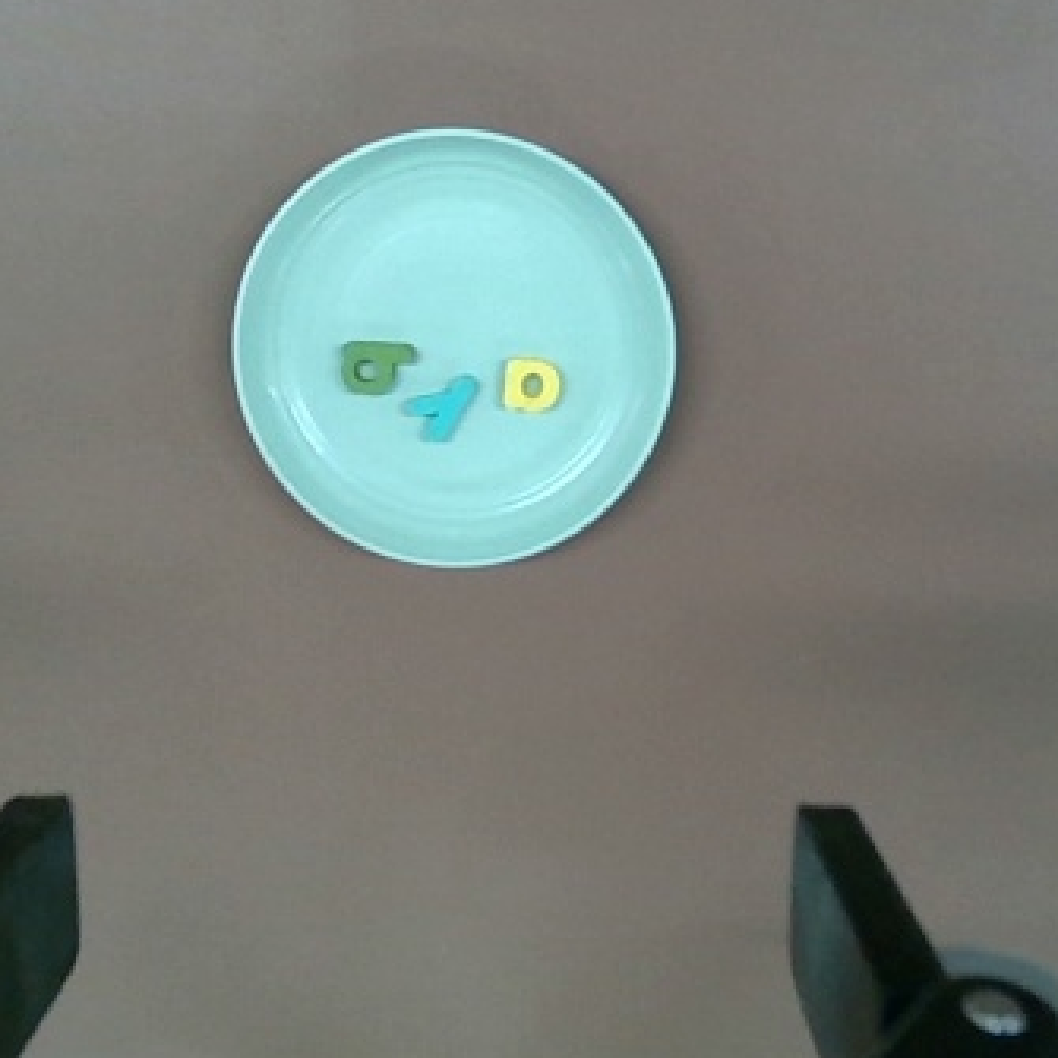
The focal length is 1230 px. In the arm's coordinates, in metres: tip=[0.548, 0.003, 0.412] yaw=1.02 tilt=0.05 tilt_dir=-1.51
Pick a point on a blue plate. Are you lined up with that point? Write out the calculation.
Blue plate: pixel (450, 336)
Where the gripper would land: (532, 387)
Offset right in the picture ≈ -0.038 m
Offset up in the picture ≈ 0.024 m
Picture right, in the arm's axes = (cos(yaw), sin(yaw)) = (cos(1.02), sin(1.02)) = (0.523, 0.852)
Picture up, in the arm's axes = (-sin(yaw), cos(yaw)) = (-0.852, 0.523)
Move = offset right × picture right + offset up × picture up = -0.038 × (0.523, 0.852) + 0.024 × (-0.852, 0.523) = (-0.040, -0.020) m
Target = tip + move = (0.548, 0.003) + (-0.040, -0.020) = (0.508, -0.017) m
Length of the move = √((-0.040)² + (-0.020)²) = 0.045 m
Lined up (within 0.02 m)? 0.045 ≥ 0.02, so no
